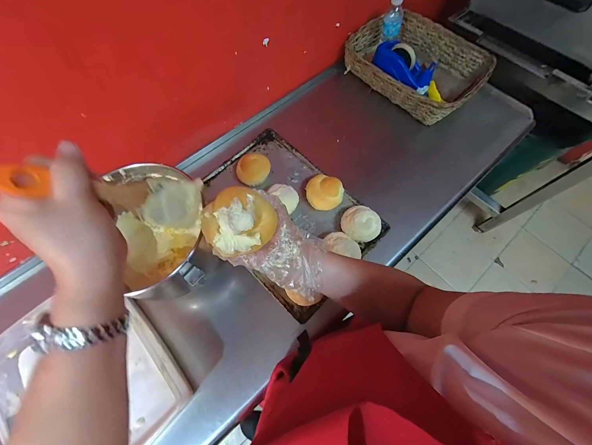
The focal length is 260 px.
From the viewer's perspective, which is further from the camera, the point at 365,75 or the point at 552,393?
the point at 365,75

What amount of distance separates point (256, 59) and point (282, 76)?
12.4 cm

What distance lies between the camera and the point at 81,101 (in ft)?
1.648

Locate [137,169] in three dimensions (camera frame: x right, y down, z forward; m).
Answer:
(-0.306, -0.101, 0.500)

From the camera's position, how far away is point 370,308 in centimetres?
37.1

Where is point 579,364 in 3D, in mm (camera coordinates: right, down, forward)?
(171, 85, 156)

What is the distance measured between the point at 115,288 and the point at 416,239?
0.646 m

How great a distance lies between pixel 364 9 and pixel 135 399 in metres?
1.177

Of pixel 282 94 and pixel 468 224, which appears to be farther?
pixel 468 224

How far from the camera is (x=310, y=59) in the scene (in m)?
0.833

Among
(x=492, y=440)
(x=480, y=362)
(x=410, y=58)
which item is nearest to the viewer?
(x=492, y=440)

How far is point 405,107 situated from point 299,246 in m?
0.666

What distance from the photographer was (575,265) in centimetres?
138.9

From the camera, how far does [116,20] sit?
0.500 meters

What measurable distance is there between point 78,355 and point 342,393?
218mm

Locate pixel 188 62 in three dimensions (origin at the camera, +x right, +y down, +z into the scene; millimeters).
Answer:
(-241, -357, 579)

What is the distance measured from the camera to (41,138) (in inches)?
18.40

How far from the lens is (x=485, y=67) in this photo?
82.4cm

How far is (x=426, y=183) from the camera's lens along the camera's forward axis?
89.0 centimetres

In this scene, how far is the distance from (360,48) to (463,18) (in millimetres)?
511

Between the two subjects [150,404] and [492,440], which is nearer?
[492,440]

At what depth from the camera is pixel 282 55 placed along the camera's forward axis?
73.1cm

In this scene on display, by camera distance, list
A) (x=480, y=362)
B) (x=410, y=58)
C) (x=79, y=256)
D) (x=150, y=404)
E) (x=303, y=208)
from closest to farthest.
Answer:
(x=480, y=362) < (x=79, y=256) < (x=150, y=404) < (x=303, y=208) < (x=410, y=58)
